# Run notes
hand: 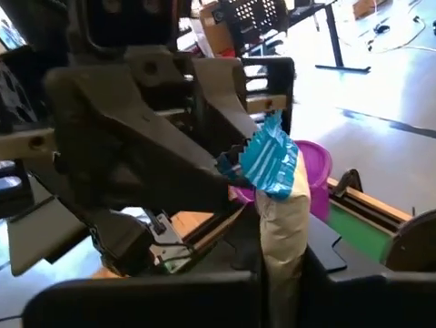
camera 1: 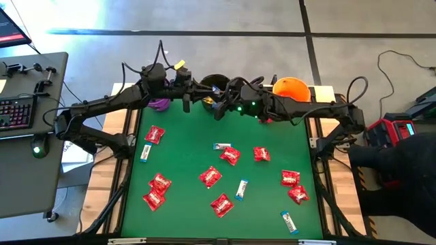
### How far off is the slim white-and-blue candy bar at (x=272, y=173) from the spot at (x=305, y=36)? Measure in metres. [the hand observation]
4.10

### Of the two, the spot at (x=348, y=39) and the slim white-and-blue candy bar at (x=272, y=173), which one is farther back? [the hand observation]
spot at (x=348, y=39)

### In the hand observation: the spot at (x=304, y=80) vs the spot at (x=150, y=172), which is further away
spot at (x=304, y=80)

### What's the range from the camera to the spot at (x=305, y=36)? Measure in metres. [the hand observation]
3.67

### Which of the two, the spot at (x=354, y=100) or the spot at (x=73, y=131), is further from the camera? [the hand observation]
spot at (x=354, y=100)

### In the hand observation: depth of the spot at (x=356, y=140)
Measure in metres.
2.06

